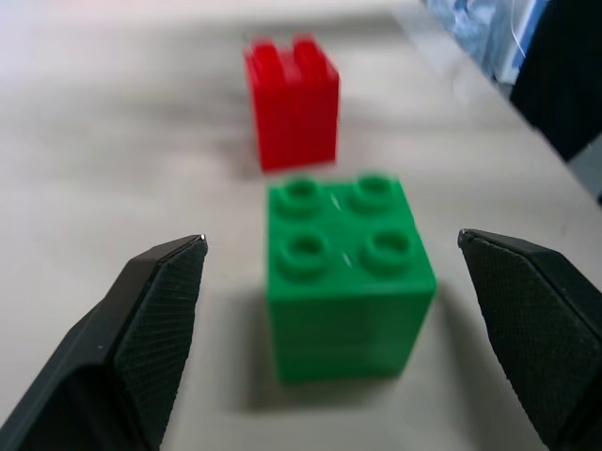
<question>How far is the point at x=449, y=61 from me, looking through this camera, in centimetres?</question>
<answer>~22.5cm</answer>
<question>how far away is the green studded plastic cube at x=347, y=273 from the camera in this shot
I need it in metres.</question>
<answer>~0.072m</answer>
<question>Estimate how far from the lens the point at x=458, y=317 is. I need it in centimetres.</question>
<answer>~10.1cm</answer>
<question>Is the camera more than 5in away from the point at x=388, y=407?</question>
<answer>No</answer>
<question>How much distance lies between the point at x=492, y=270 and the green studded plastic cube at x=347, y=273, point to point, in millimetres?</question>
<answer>~38mm</answer>
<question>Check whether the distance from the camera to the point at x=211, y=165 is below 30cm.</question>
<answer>Yes</answer>
